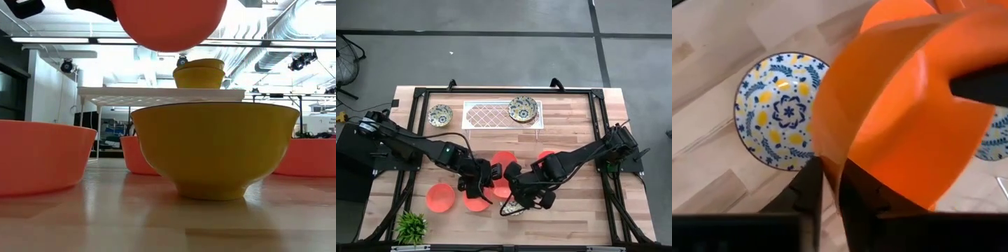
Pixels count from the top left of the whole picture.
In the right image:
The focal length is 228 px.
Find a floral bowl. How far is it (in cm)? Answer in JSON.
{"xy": [784, 111], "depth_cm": 27.7}
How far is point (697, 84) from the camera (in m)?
0.26
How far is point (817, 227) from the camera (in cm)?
6.9
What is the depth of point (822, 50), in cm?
29.5
